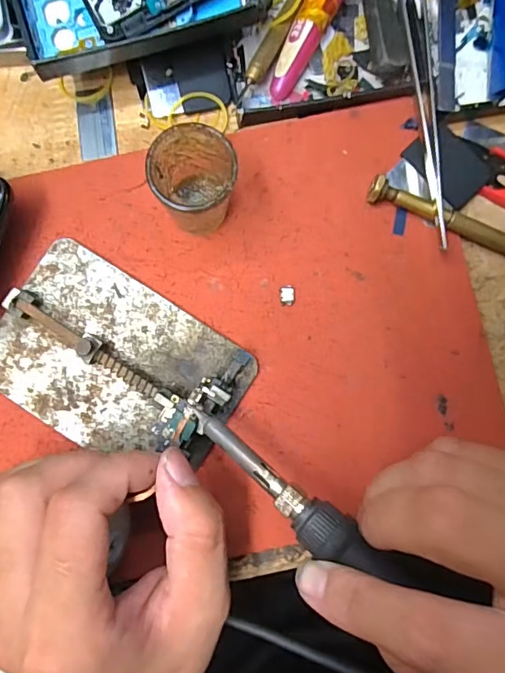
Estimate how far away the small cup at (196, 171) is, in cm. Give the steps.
Endpoints: (191, 122), (191, 232)
True size ≈ 5.0 cm
Apparent size = 232 − 122 = 110 px
Focal length ≈ 490 px
Distance from the camera = focal length × true size / apparent size = 490 × 5.0 / 110 = 22.3 cm
